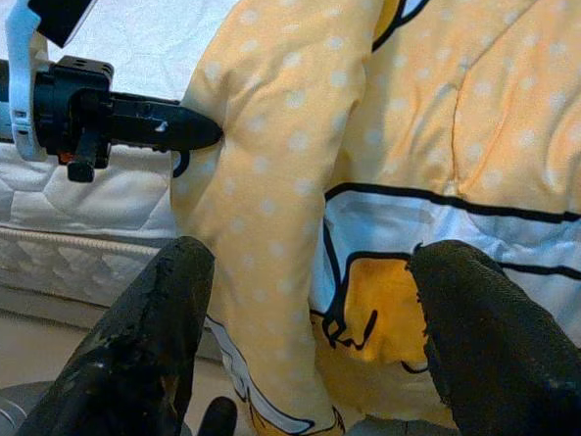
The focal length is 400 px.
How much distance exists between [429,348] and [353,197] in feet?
0.621

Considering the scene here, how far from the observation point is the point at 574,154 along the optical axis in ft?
0.740

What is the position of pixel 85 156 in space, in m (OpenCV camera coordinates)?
(-0.116, -0.035, 0.222)

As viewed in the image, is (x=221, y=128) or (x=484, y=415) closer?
(x=484, y=415)

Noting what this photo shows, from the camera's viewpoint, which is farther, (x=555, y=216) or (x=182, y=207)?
(x=182, y=207)

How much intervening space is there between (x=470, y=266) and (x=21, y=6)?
8.78 inches

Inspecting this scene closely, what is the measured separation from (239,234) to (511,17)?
24.4 centimetres

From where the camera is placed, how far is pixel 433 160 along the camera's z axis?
0.257m

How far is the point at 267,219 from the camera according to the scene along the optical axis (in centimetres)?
25.3

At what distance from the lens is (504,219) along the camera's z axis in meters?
0.241

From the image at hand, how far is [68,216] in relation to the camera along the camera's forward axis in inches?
16.75

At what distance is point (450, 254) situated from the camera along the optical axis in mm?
90

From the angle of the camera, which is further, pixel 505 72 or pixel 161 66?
pixel 161 66

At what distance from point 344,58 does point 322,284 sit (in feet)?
0.501

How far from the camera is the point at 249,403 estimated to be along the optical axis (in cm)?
43.6

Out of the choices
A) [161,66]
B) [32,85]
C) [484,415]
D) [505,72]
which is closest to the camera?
[484,415]

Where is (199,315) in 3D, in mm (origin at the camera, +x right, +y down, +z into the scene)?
(-20, 22, 87)

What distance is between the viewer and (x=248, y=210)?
0.260 metres

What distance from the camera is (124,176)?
1.211 ft

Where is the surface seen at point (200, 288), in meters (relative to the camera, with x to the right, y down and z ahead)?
(-0.020, 0.016, 0.089)

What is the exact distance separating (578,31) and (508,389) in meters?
0.288

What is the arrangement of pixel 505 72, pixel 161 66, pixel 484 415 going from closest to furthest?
pixel 484 415 → pixel 505 72 → pixel 161 66

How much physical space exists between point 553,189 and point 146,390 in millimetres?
245
